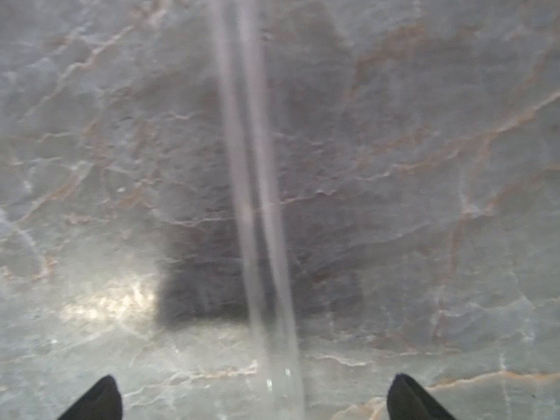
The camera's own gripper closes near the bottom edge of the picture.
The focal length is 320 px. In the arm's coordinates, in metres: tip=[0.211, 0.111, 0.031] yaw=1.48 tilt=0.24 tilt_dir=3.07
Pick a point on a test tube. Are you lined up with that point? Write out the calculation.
Test tube: pixel (251, 187)
Going straight down, the gripper lands at: (255, 348)
Offset right in the image ≈ -0.001 m
Offset up in the image ≈ 0.056 m
Image right, in the arm's axes = (cos(yaw), sin(yaw)) = (cos(1.48), sin(1.48)) = (0.091, 0.996)
Image up, in the arm's axes = (-sin(yaw), cos(yaw)) = (-0.996, 0.091)
Move = offset right × image right + offset up × image up = -0.001 × (0.091, 0.996) + 0.056 × (-0.996, 0.091) = (-0.056, 0.004) m
Target = tip + move = (0.211, 0.111) + (-0.056, 0.004) = (0.155, 0.115) m
Length of the move = √((-0.056)² + 0.004²) = 0.056 m
Lined up (within 0.02 m)? 0.056 ≥ 0.02, so no
